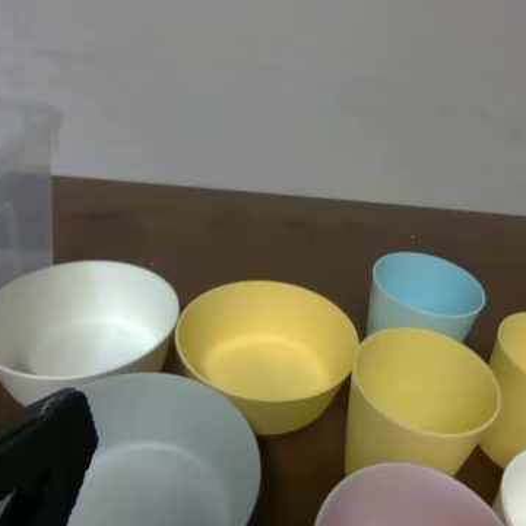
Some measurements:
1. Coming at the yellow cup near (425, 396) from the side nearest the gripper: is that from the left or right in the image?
Left
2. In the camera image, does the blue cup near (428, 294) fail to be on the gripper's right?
No
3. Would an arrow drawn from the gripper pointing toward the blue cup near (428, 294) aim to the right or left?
Right
